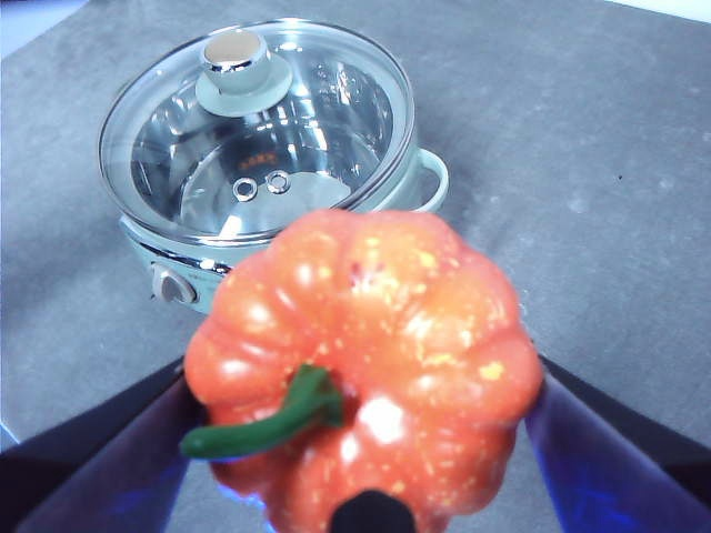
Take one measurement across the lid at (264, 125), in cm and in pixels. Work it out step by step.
Physical span ≈ 24.0 cm
Edge pixels: (106, 180), (405, 78)
Span in pixels = √((405 − 106)² + (180 − 78)²) = 316 px
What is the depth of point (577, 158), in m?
0.512
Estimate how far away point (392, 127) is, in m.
0.385
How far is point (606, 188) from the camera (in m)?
0.487
